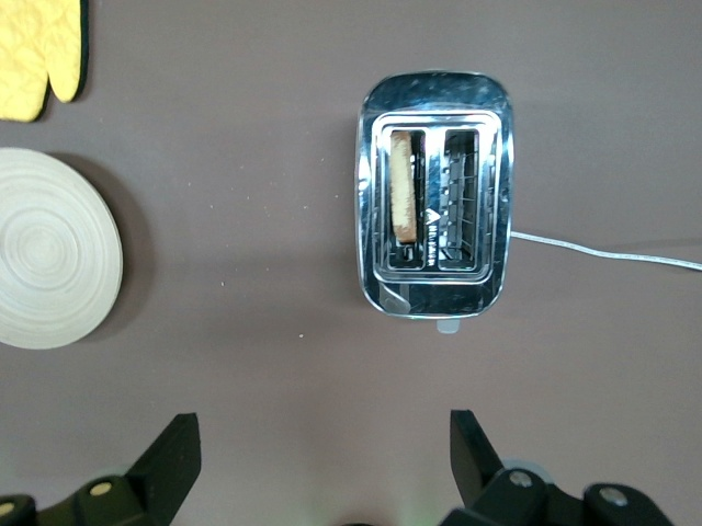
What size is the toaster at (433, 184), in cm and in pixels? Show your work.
Actual span: about 24.4 cm
Edge pixels: (430, 318), (436, 72)
Span in pixels = sqrt((436 - 430)^2 + (318 - 72)^2) = 246 px
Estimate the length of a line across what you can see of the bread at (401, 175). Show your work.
Actual span: about 11.0 cm
Edge pixels: (399, 131), (405, 242)
Span in pixels = sqrt((405 - 399)^2 + (242 - 131)^2) = 111 px
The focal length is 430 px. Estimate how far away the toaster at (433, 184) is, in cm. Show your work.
Distance = focal length * actual span / span in pixels = 430 * 24.4 / 246 = 42.7 cm
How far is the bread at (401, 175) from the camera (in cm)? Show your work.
Distance = focal length * actual span / span in pixels = 430 * 11.0 / 111 = 42.6 cm
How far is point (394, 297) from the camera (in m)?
0.444
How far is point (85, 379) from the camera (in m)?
0.700
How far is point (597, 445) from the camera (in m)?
0.645
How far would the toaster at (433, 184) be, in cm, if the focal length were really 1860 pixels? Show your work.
Distance = focal length * actual span / span in pixels = 1860 * 24.4 / 246 = 184.5 cm
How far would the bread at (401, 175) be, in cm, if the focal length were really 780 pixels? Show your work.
Distance = focal length * actual span / span in pixels = 780 * 11.0 / 111 = 77.3 cm
